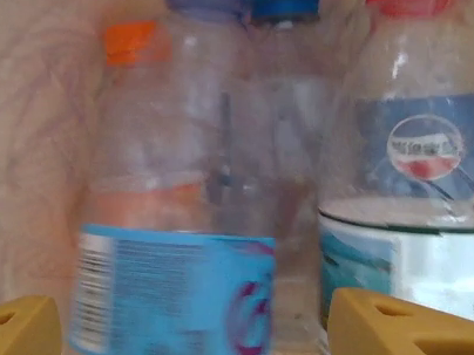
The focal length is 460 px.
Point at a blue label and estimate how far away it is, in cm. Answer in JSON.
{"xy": [171, 304], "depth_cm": 14.1}
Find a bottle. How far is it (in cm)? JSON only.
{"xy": [171, 328], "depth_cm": 14.0}
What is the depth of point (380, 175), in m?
0.142
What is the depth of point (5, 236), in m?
0.170
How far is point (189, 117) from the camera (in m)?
0.157
